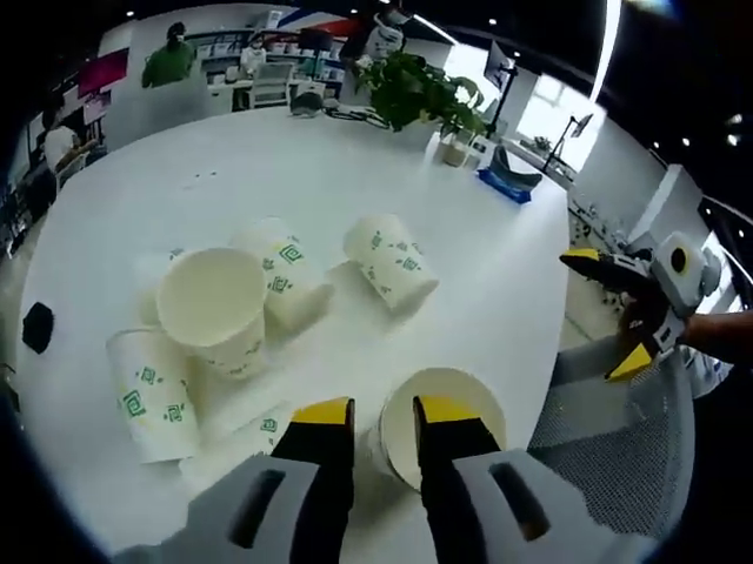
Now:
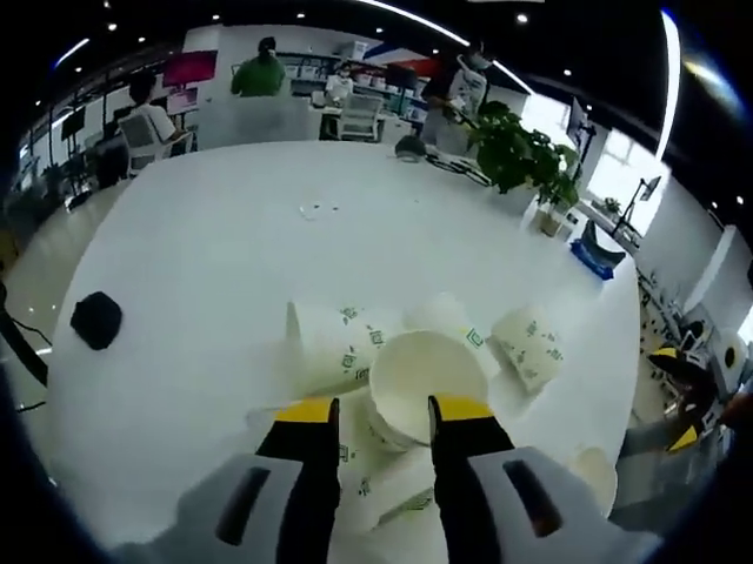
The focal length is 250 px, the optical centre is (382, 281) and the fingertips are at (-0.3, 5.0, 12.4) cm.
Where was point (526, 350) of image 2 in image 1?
[374, 265]
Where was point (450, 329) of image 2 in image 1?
[261, 247]
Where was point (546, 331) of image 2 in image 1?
[395, 241]
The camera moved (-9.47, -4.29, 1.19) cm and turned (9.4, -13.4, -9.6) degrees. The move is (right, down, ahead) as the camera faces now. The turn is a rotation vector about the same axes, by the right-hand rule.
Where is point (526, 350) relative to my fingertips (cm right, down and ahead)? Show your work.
In image 1: (374, 265)
Lens distortion: too large to triangulate
Depth by eye: about 20.7 cm
Right of the camera: about 14.1 cm
Down from the camera: about 6.7 cm
From the fingertips = (right, down, depth) - fingertips = (14.1, 6.7, 20.7) - (-0.3, 5.0, 12.4) = (14.4, 1.7, 8.3) cm
Between the fingers? no
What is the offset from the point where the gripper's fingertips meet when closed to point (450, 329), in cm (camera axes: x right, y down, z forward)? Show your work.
In image 1: (261, 247)
Lens distortion: too large to triangulate
Depth by eye: about 18.3 cm
Right of the camera: about 5.2 cm
Down from the camera: about 3.6 cm
From the fingertips = (right, down, depth) - fingertips = (5.2, 3.6, 18.3) - (-0.3, 5.0, 12.4) = (5.5, -1.4, 5.9) cm
Between the fingers? no
